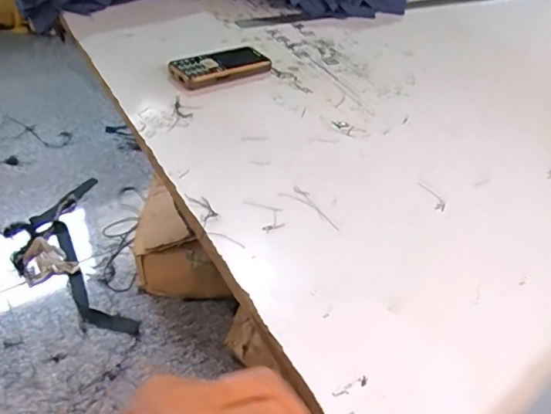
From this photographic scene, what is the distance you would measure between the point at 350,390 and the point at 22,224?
4.637 ft

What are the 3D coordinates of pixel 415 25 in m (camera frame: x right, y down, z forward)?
(0.242, -0.312, 0.861)

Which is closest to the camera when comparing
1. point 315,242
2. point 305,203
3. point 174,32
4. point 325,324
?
point 325,324

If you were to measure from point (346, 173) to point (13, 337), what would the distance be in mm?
1059

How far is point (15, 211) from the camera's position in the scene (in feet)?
5.258

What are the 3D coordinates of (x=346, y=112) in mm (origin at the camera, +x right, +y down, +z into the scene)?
(85, -114, 599)

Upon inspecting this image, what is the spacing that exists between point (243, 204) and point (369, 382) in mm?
192

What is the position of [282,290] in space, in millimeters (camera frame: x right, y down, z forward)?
(5, 62, 374)

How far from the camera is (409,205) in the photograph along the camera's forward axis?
1.545ft

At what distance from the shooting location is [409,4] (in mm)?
954

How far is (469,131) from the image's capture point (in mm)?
590

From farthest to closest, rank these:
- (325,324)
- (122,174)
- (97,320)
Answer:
(122,174), (97,320), (325,324)

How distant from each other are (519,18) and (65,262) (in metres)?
1.258

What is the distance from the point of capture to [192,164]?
0.494 m

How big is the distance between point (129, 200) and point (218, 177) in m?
1.307

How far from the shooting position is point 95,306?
1307 mm

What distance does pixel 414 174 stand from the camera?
515 millimetres

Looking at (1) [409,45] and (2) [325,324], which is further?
(1) [409,45]

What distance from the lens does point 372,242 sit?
42.1 centimetres

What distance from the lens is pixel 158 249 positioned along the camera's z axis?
1.244 meters

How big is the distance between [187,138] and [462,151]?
0.303m

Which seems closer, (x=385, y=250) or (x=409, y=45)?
(x=385, y=250)

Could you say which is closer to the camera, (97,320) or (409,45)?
(409,45)
